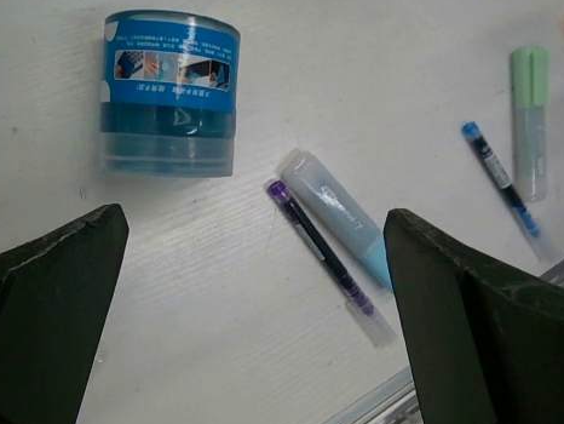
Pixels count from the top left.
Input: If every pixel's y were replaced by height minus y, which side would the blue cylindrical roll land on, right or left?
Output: Left
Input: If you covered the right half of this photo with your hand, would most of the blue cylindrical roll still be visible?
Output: Yes
